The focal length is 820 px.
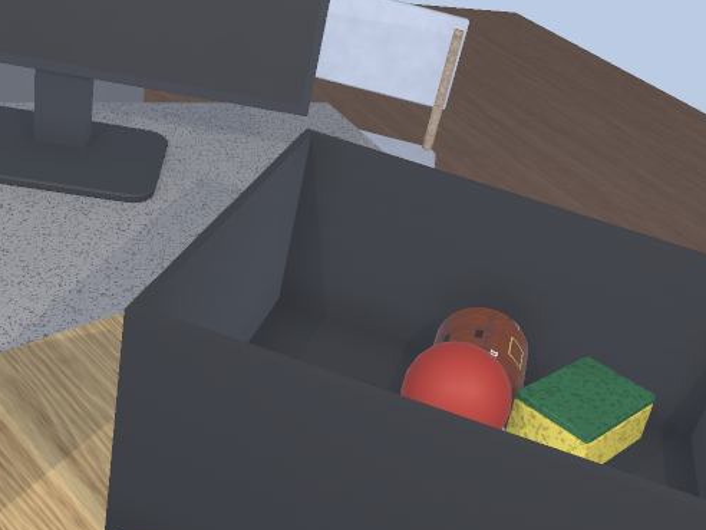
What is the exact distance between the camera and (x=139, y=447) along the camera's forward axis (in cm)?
47.4

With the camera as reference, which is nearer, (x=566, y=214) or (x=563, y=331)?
(x=566, y=214)

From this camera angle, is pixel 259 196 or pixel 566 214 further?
pixel 566 214

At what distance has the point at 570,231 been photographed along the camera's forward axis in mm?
658

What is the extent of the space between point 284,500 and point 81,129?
0.59 metres

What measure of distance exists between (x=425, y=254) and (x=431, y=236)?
0.062ft

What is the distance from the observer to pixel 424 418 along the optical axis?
41.2 cm

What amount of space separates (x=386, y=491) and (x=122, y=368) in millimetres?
156

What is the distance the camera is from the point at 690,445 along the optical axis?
0.70m

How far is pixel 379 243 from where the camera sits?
0.71 m

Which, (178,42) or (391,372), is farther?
(178,42)

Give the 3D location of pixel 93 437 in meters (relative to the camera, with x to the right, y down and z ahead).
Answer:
(-0.179, 0.119, 0.581)

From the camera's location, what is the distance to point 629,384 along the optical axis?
1.929 feet

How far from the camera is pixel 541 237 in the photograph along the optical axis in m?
0.67

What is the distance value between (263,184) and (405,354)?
0.747 feet

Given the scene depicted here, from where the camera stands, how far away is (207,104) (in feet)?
3.71

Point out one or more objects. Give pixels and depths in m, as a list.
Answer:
- monitor [122,23]: 0.843 m
- sponge [581,411]: 0.545 m

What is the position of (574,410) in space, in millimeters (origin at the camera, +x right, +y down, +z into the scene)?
(147, 96, 545)
